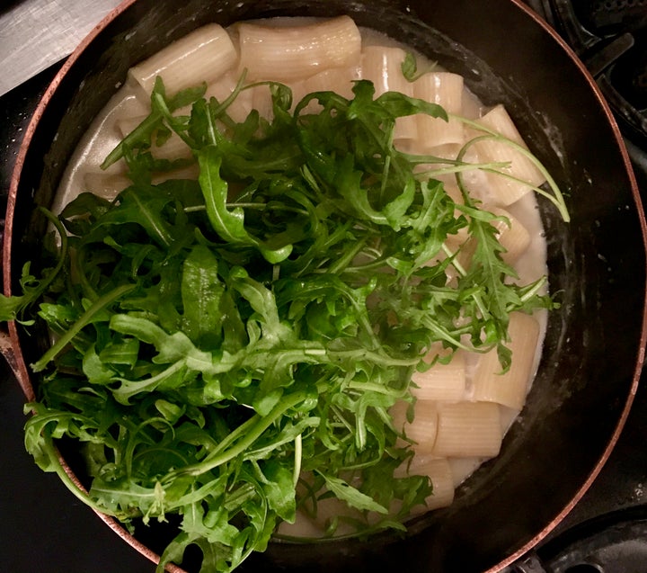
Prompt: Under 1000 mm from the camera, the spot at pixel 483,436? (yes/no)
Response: yes

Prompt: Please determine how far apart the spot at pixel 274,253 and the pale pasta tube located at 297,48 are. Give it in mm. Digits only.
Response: 124

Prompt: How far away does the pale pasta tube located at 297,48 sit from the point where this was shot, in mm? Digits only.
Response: 433

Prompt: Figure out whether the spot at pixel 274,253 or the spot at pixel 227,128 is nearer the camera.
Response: spot at pixel 274,253

